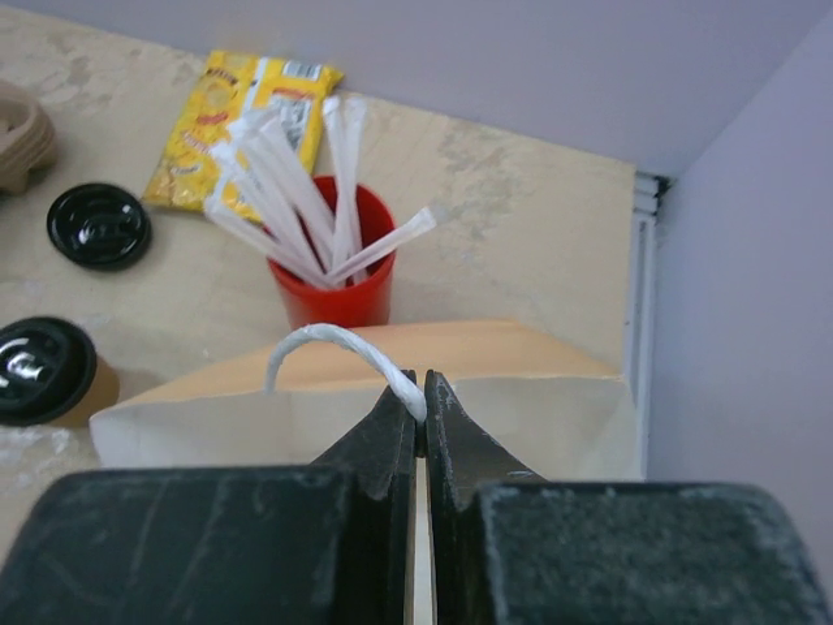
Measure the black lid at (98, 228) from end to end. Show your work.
True span ~ 8.8 cm
Edge pixels: (98, 184), (98, 268)
Span in pixels = 268 - 184 = 84 px
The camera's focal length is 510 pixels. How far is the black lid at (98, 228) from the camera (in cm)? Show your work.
Depth = focal length * true span / span in pixels = 510 * 8.8 / 84 = 53.4 cm
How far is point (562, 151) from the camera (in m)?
0.656
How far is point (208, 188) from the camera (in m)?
0.550
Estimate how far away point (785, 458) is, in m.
0.368
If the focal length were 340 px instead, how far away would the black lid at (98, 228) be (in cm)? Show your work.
Depth = focal length * true span / span in pixels = 340 * 8.8 / 84 = 35.6 cm
